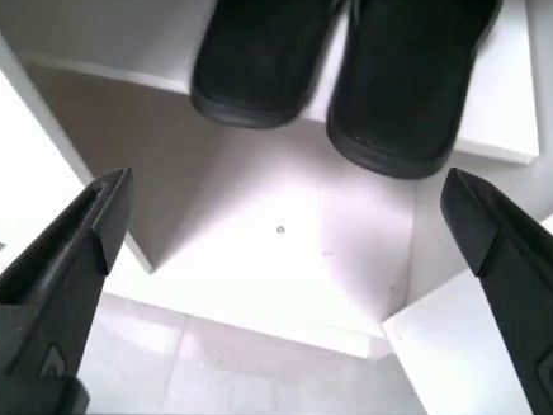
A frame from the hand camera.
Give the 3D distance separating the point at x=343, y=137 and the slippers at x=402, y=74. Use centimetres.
5.9
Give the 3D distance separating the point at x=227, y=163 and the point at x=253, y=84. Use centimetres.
22.5
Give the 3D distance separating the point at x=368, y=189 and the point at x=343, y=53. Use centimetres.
21.3
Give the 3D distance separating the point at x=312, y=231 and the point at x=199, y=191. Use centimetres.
13.1
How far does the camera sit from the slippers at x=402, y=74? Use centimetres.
25.6
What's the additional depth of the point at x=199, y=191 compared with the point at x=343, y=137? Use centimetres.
21.5
